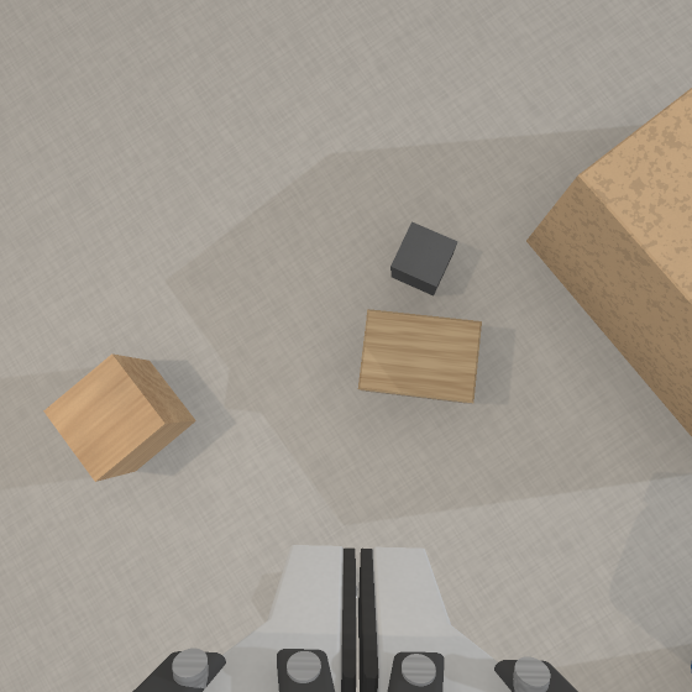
Next, the distance between the block at (420, 356) and the cube at (119, 417).
a) 0.214 m b) 0.151 m

b

How far does the point at (241, 597) lie from the point of view of this shot?
a) 0.609 m b) 0.316 m

b

need distance the point at (204, 624) to the point at (10, 8)
a) 0.390 m b) 0.699 m c) 0.217 m d) 0.121 m

a

Report the point-to-point distance between the point at (183, 635) and the point at (634, 569).
a) 0.242 m b) 0.775 m c) 0.433 m d) 0.135 m

a

How much distance separates the camera from the cube at (119, 417)?
a) 0.286 m b) 0.538 m

a

